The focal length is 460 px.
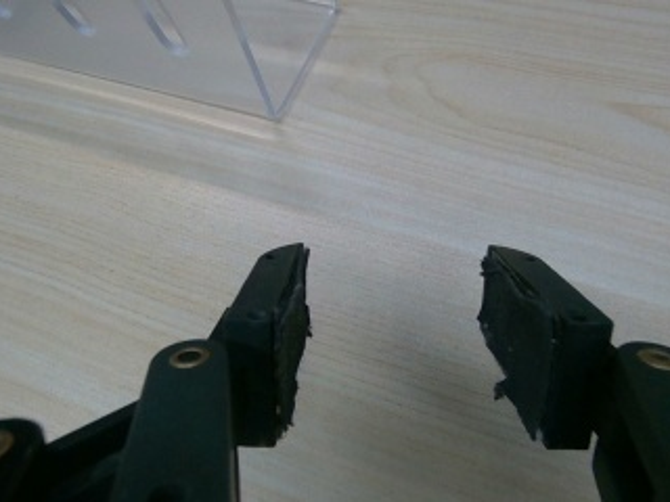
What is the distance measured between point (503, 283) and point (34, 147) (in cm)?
18.8

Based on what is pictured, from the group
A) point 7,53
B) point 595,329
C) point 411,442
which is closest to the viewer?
point 595,329

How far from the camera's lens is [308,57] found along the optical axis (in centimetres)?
18.4

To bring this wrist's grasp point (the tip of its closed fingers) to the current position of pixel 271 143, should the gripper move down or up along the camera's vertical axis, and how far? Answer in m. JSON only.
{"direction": "up", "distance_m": 0.047}

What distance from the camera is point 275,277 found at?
0.278 ft

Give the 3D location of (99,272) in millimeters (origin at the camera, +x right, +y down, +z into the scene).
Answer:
(-80, 8, 159)

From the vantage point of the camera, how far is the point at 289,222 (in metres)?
0.156

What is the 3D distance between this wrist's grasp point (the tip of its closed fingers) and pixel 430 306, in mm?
32

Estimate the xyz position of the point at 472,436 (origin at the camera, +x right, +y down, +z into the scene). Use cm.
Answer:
(3.7, 5.0, 12.2)

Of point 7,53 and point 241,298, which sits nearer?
point 241,298

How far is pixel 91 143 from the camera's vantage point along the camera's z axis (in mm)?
183

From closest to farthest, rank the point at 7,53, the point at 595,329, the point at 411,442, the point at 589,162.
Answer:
the point at 595,329, the point at 411,442, the point at 589,162, the point at 7,53

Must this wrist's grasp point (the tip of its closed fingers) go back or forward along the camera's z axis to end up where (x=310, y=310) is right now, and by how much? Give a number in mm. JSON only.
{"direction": "forward", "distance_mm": 31}

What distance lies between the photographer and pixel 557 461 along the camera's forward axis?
11.7 centimetres

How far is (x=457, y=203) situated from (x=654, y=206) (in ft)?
0.204

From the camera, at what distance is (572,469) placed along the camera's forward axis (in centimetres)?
11.5

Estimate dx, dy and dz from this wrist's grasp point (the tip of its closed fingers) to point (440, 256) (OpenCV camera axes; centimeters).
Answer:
(2.0, -0.5, 3.2)

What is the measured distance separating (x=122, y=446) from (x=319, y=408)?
0.239ft

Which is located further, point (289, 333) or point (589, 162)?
point (589, 162)

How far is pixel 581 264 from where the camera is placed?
0.447 ft

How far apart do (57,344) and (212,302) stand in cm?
5.2

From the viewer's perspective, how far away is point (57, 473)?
2.33 inches

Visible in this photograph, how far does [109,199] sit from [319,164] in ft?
0.257

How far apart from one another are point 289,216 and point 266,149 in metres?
0.030

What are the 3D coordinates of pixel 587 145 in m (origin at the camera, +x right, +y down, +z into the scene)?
(0.087, -0.036, 0.152)

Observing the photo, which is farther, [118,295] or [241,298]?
[118,295]

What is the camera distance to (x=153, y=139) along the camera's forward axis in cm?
17.9
